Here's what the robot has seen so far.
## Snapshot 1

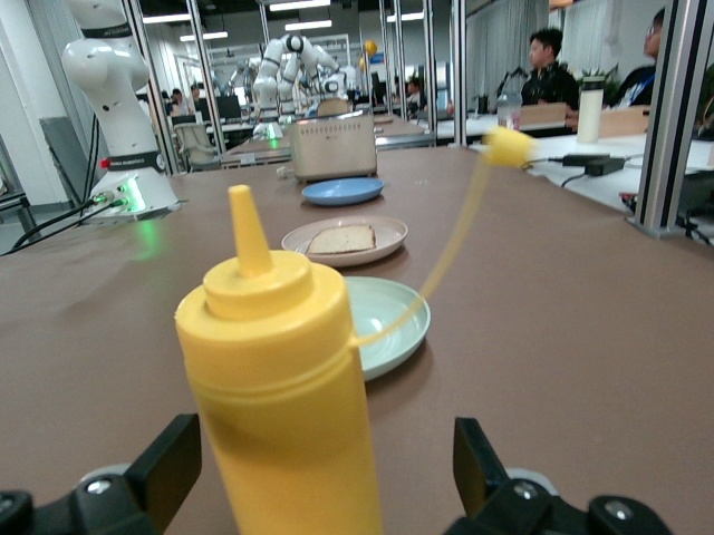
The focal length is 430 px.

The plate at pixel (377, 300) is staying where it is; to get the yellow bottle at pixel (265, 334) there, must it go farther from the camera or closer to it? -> Farther.
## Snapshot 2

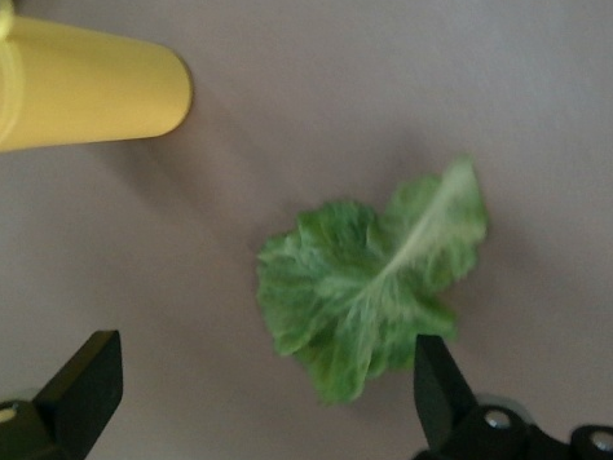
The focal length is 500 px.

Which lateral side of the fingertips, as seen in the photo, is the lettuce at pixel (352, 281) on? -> Right.
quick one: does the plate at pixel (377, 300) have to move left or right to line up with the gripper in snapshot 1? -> Left.
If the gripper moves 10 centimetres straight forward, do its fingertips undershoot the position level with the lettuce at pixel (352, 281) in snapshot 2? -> Yes.
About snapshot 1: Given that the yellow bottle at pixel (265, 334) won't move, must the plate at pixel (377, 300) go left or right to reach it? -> Left.
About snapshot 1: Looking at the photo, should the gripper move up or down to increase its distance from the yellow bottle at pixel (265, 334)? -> Down.
